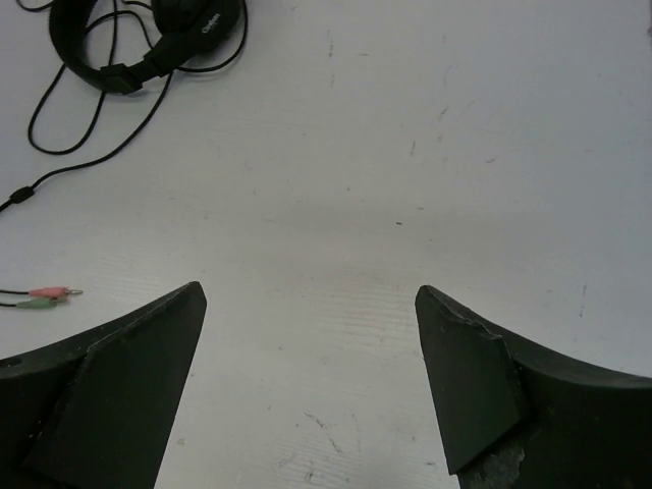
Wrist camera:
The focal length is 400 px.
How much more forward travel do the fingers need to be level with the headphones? 305 mm.
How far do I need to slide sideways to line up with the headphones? Left: 117 mm.
